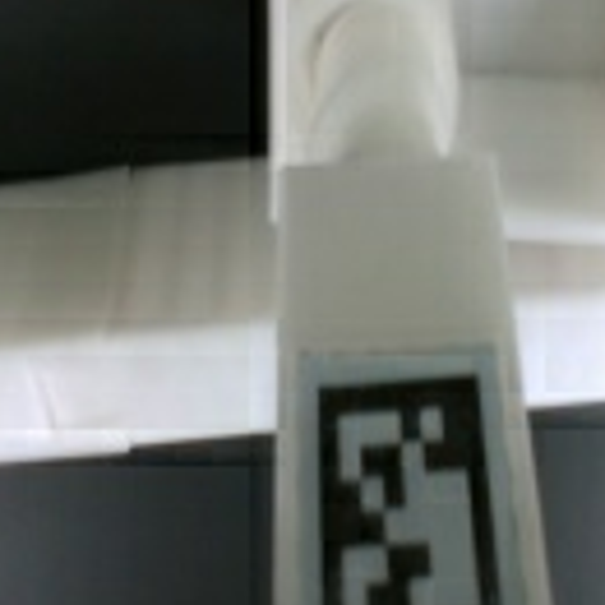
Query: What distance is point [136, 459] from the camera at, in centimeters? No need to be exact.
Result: 22 centimeters
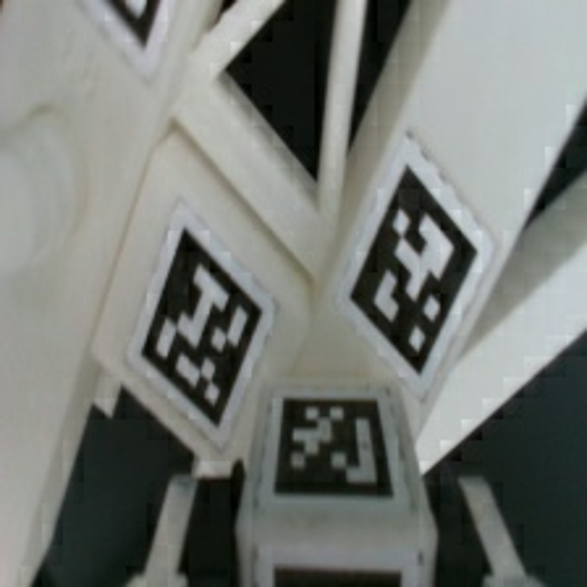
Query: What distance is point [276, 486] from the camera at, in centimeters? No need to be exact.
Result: 6 centimeters
